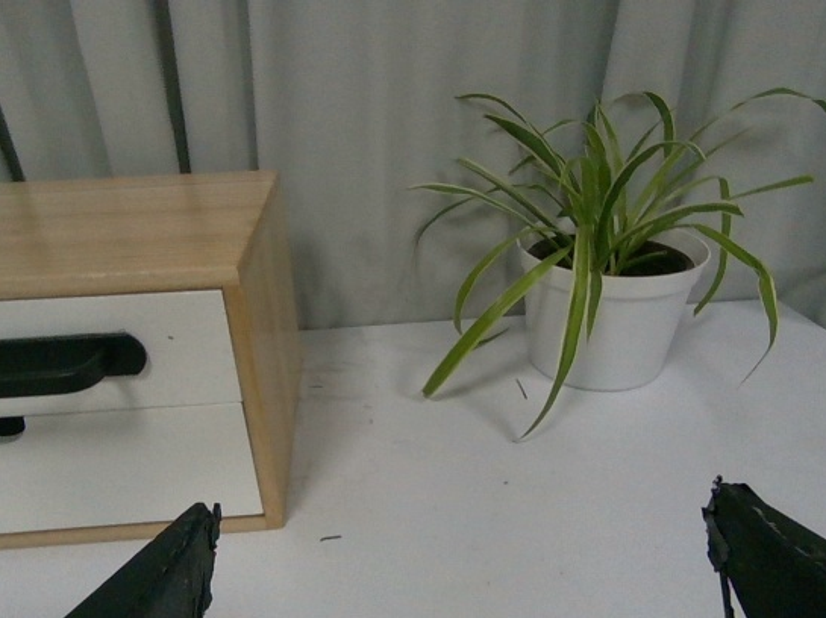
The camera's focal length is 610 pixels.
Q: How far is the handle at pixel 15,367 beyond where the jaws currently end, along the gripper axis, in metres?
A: 0.226 m
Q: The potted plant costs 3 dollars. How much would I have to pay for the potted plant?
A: The potted plant costs 3 dollars.
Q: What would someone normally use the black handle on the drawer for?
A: It's normally used to pull the drawer open and push it shut.
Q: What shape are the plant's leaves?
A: Long, narrow and arching
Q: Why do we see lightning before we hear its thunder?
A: Light travels much faster than sound, so the flash reaches us first.
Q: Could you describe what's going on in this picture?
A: A leafy green plant in a pot stands on a white surface, with a wooden cabinet with white drawer fronts to its left. Pale grey curtains hang behind them. Two dark gripper fingers poke in at the bottom corners, and neither is holding anything.
